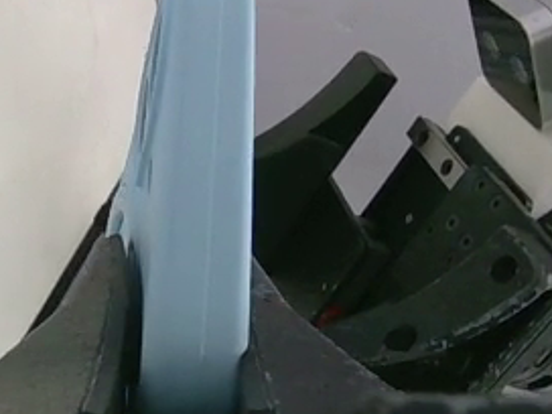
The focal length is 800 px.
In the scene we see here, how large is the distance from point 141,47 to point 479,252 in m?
0.532

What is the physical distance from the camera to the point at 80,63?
578 millimetres

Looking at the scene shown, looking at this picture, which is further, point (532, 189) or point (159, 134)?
point (532, 189)

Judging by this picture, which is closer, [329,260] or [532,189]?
[532,189]

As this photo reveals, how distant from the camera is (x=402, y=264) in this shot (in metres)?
0.277

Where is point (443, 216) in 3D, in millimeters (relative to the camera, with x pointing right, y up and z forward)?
(53, -3, 265)

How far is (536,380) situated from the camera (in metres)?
0.294

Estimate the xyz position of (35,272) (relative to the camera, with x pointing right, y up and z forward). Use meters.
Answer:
(-0.158, -0.043, 0.512)

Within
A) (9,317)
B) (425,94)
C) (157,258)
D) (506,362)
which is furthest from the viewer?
(425,94)

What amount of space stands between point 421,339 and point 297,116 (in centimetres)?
12.0

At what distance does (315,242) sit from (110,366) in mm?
228

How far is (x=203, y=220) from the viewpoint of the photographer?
0.101 metres

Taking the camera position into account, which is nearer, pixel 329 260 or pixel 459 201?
pixel 459 201

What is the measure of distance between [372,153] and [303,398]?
0.756 metres

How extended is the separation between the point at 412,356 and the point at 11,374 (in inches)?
5.96

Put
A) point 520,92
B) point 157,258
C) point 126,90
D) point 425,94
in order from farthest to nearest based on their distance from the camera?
point 425,94 → point 126,90 → point 520,92 → point 157,258

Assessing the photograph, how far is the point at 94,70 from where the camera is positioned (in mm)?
603

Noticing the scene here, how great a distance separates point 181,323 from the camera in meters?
0.096

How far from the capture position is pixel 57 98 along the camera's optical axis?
544mm

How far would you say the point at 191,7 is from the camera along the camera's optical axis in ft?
0.368

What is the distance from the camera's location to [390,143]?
81.5 centimetres

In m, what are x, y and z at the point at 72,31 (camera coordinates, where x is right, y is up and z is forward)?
(-0.149, 0.129, 0.567)
